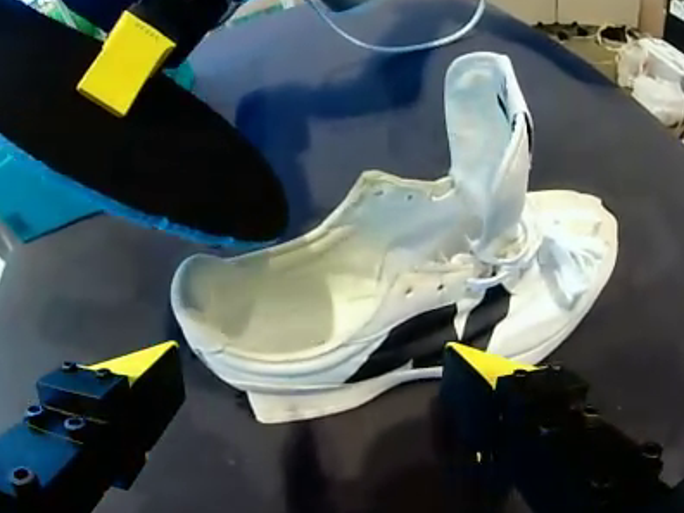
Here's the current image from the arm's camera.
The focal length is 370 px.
The point at column 199, row 467 is at a depth of 22cm.
The point at column 275, row 168 is at a depth of 39cm.
The point at column 543, row 7 is at a depth of 177cm.
The point at column 360, row 389 is at a depth of 21cm.
The point at column 242, row 280 is at a depth of 19cm.
